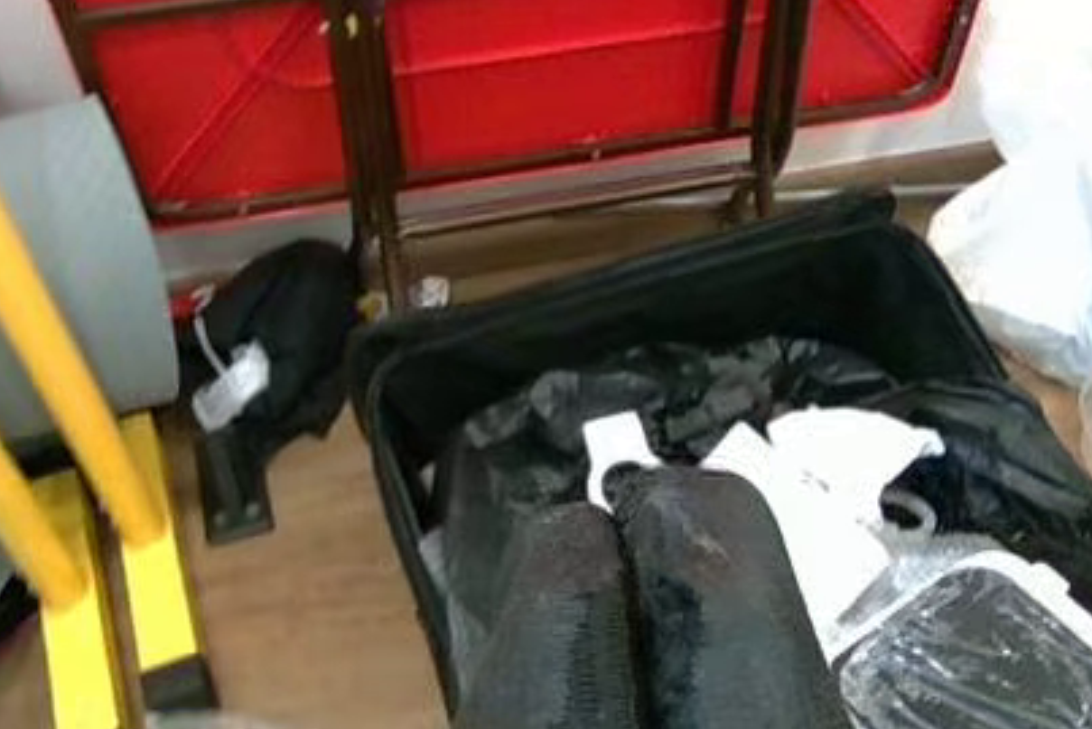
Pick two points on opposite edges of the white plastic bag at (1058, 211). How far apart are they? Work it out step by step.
Real size ~ 33.1 cm
Endpoints: (1046, 372), (1070, 56)
Apparent size = sqrt((1070 - 1046)**2 + (372 - 56)**2) = 317 px
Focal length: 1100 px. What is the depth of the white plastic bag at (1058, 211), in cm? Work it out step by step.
Depth = focal length * real size / apparent size = 1100 * 33.1 / 317 = 114.9 cm
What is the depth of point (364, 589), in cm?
104.0
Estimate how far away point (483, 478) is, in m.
0.830
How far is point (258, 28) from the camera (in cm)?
94.6
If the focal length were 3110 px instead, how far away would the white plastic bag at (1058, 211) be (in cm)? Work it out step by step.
Depth = focal length * real size / apparent size = 3110 * 33.1 / 317 = 324.7 cm
